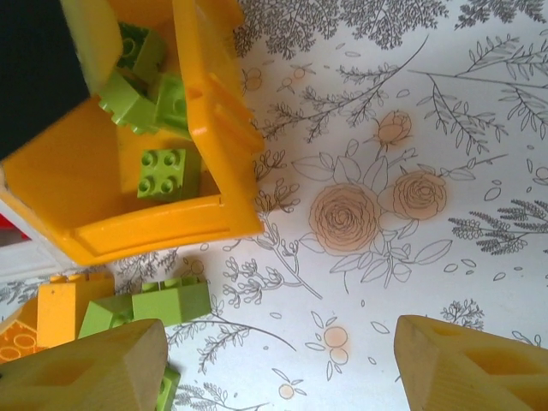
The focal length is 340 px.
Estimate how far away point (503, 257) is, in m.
0.161
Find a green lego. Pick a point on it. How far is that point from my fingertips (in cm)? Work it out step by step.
Where the fingertips would meet: pixel (280, 332), depth ≈ 9.3 cm
Green lego: pixel (169, 171), depth ≈ 20.0 cm
Forward = object depth − fingertip depth = 20.0 − 9.3 = 10.7 cm
Right of the fingertips ≈ -6.5 cm
Down from the fingertips ≈ -5.6 cm
Straight-line distance = √(forward² + right² + down²) = √(10.7² + (-6.5)² + (-5.6)²) = 13.7 cm
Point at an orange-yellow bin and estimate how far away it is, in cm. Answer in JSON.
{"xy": [73, 179], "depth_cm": 19.7}
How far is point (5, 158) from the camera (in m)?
0.090
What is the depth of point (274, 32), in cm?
21.5
